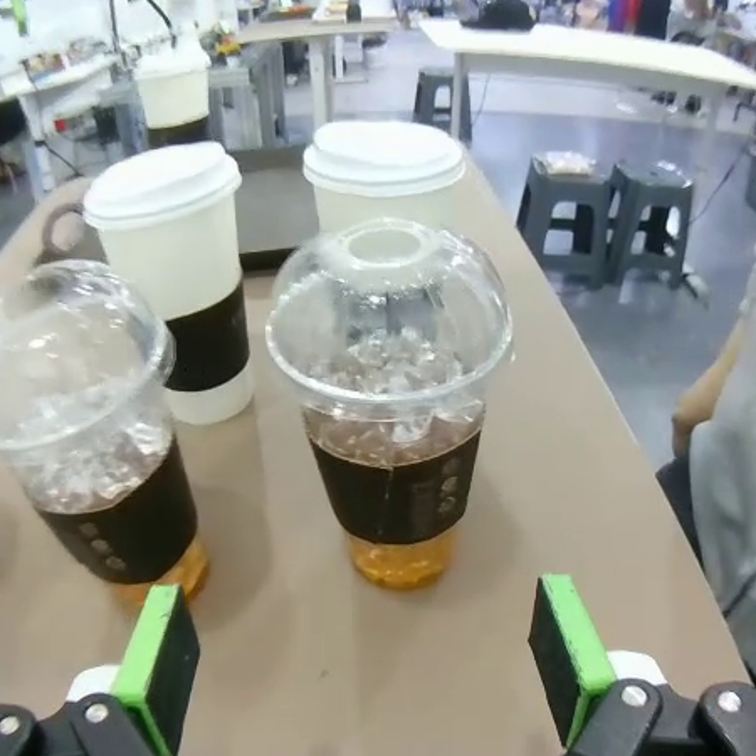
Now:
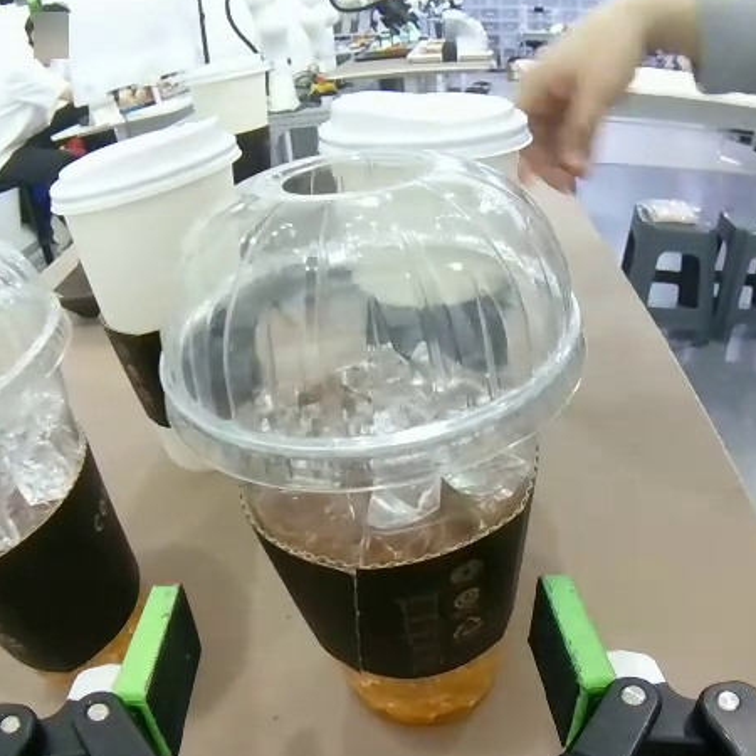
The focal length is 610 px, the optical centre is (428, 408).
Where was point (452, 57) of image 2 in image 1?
[356, 18]
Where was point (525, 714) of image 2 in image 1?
[477, 577]
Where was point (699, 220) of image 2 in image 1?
[594, 172]
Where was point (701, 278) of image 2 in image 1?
[595, 225]
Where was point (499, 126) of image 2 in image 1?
[444, 164]
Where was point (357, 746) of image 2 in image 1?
[365, 610]
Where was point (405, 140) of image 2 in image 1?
[377, 177]
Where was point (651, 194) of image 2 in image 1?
[546, 142]
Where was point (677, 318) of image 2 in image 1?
[572, 264]
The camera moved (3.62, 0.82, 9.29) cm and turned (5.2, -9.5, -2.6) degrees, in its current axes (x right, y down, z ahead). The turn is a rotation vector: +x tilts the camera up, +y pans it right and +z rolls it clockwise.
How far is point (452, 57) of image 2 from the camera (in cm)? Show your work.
In image 1: (356, 18)
Lens distortion: too large to triangulate
Depth ≈ 186.3 cm
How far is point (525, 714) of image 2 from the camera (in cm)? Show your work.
In image 1: (477, 577)
Lens distortion: too large to triangulate
Depth ≈ 19.6 cm
